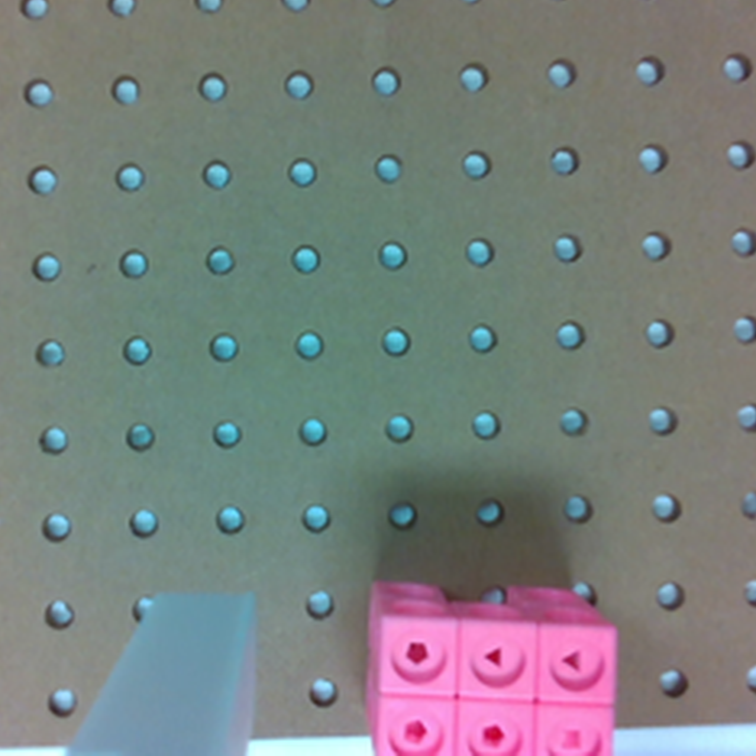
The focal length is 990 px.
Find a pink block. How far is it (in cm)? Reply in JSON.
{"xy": [492, 728], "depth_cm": 25.4}
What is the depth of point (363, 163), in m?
0.289
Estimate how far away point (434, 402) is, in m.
0.289
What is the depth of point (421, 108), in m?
0.289
